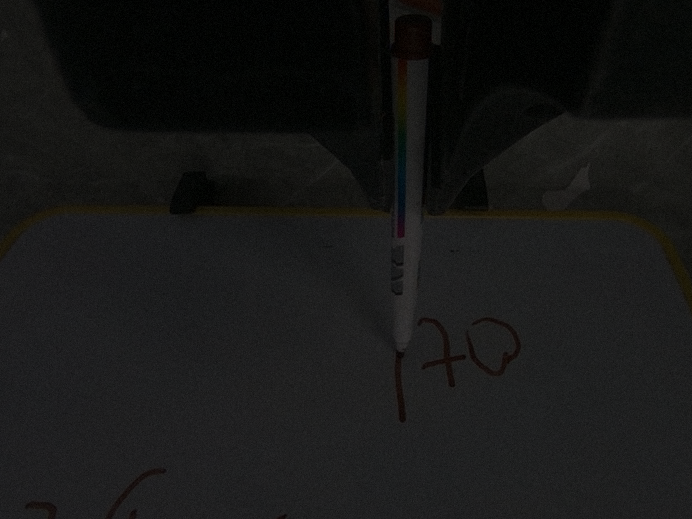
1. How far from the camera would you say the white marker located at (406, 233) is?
approximately 150 millimetres
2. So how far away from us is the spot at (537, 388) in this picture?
approximately 191 millimetres
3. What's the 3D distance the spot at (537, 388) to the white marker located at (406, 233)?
approximately 94 millimetres
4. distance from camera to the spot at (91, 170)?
approximately 312 millimetres
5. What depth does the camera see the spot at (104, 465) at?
approximately 185 millimetres
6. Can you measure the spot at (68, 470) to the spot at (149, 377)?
approximately 42 millimetres
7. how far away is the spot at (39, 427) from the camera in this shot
approximately 198 millimetres
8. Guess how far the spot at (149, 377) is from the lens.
approximately 210 millimetres
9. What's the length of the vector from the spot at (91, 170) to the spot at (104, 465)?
approximately 195 millimetres
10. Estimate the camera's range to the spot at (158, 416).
approximately 197 millimetres
